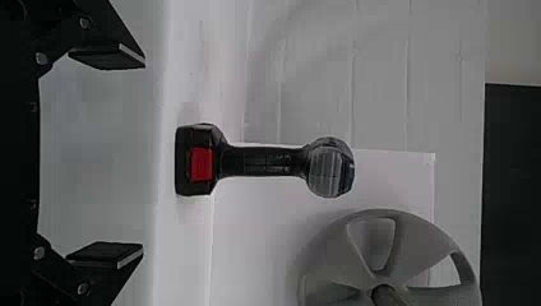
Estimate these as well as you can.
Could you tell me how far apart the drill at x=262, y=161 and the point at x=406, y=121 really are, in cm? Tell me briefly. The distance is about 105 cm.
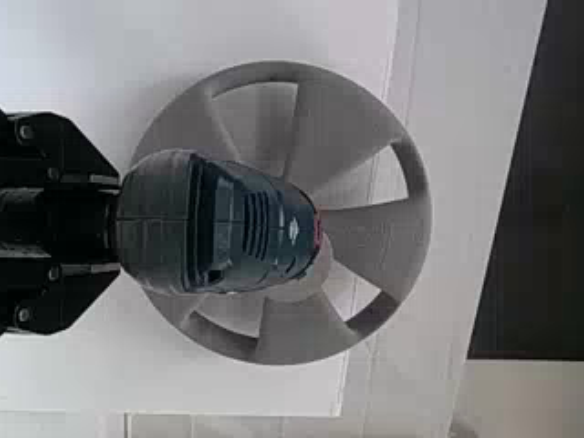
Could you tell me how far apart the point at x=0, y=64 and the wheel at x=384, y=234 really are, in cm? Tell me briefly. The distance is about 39 cm.
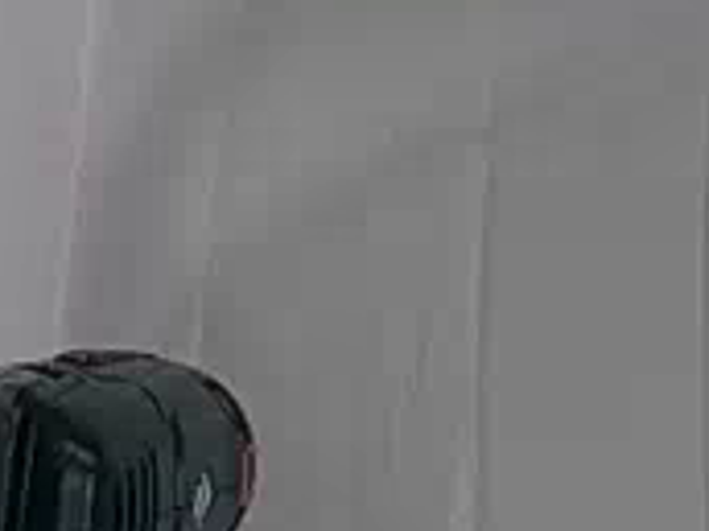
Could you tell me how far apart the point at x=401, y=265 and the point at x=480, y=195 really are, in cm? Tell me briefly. The distance is about 11 cm.
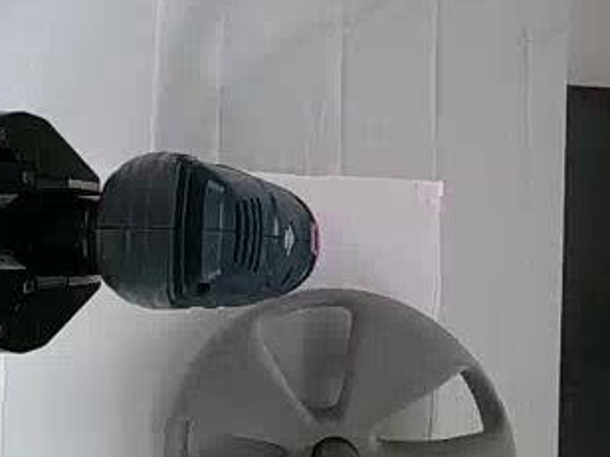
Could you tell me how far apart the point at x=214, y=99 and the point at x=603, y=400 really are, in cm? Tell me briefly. The distance is about 125 cm.
